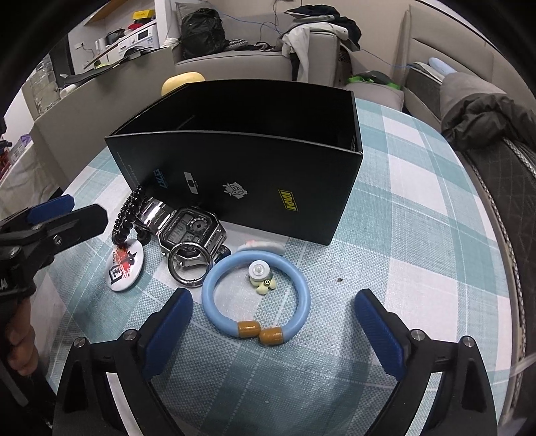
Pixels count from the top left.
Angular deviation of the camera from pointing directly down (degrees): 39 deg
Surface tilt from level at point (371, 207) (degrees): 0 deg
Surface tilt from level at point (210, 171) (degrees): 89 deg
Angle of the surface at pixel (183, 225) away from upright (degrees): 86 deg
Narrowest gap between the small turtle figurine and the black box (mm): 25 mm
